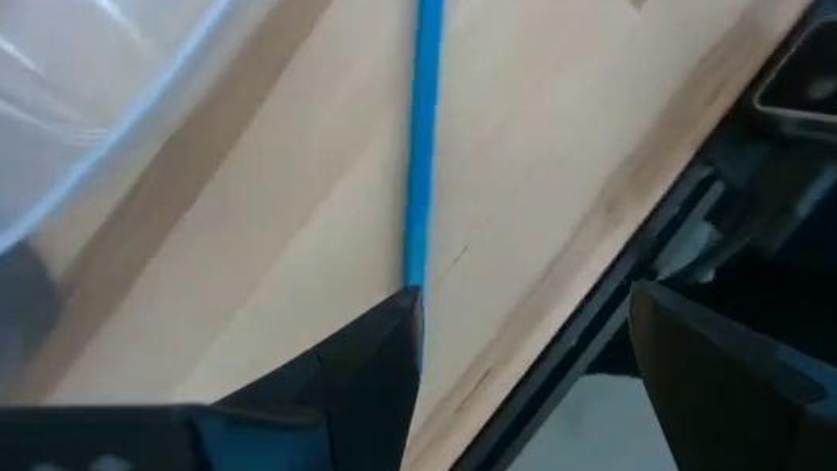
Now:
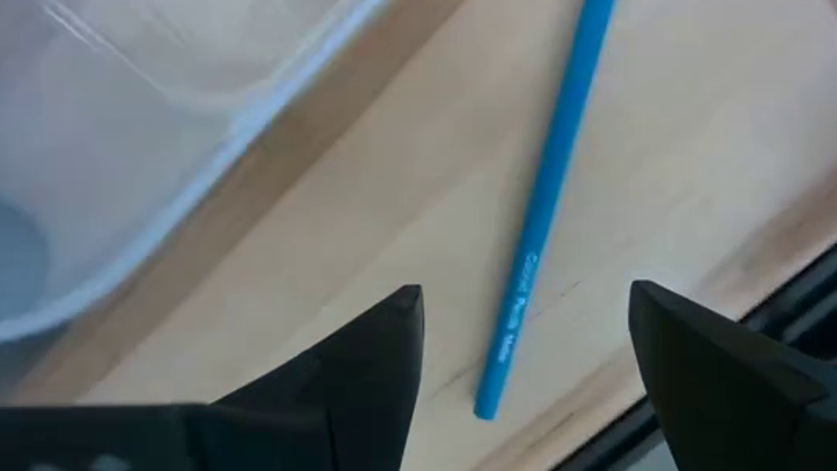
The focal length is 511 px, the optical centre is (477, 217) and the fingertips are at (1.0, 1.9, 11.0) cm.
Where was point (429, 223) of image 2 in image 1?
[325, 214]
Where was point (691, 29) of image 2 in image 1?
[512, 21]
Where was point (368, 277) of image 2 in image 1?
[279, 272]
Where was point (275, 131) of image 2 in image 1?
[167, 151]
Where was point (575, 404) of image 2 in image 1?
[491, 359]
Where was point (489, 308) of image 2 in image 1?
[393, 282]
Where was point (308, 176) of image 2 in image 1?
[207, 188]
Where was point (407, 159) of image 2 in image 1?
[294, 160]
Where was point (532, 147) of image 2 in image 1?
[401, 134]
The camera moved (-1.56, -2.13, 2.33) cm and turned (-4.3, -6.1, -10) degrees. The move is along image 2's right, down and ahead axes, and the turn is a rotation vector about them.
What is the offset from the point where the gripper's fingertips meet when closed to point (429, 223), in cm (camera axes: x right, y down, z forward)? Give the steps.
Same point in image 1: (325, 214)
Lens distortion: small
Corrected for the turn = (325, 214) rotated by (4.3, 6.1, 10) degrees = (388, 155)
Disparity in y = 155 - 223 = -68 px
Pixels from centre = 155 - 217 = -62 px
Depth = (focal length * move down - pixels from centre * move ahead) / disparity = (511 * (-2.13) - (-62) * 2.33) / (-68) = (-1088.43 - (-144.46)) / (-68) = -943.97 / (-68) = 13.9 cm
Right of the camera = (x - centre x) * depth / focal length = (429 - 477) * 13.9 / 511 = -1.3 cm
Down from the camera = (y - centre y) * depth / focal length = (223 - 217) * 13.9 / 511 = 0.2 cm
From the fingertips = (right, down, depth) - fingertips = (-1.3, 0.2, 13.9) - (1.0, 1.9, 11.0) = (-2.3, -1.7, 2.9) cm
If I closed now, would that point be between the fingertips? no
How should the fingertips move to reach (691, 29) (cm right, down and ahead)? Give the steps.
Same point in image 1: (512, 21)
Lens distortion: small
Corrected for the turn = (512, 21) rotated by (4.3, 6.1, 10) degrees = (608, -14)
Disparity in x = 608 - 691 = -83 px
Pixels from centre = 608 - 477 = 131 px
Depth = (focal length * move right - pixels from centre * move ahead) / disparity = (511 * (-1.56) - 131 * 2.33) / (-83) = (-797.16 - 305.23) / (-83) = -1102.39 / (-83) = 13.3 cm
Right of the camera = (x - centre x) * depth / focal length = (691 - 477) * 13.3 / 511 = 5.6 cm
Down from the camera = (y - centre y) * depth / focal length = (29 - 217) * 13.3 / 511 = -4.9 cm
From the fingertips = (right, down, depth) - fingertips = (5.6, -4.9, 13.3) - (1.0, 1.9, 11.0) = (4.6, -6.8, 2.3) cm
If I closed now, would that point be between the fingertips? no
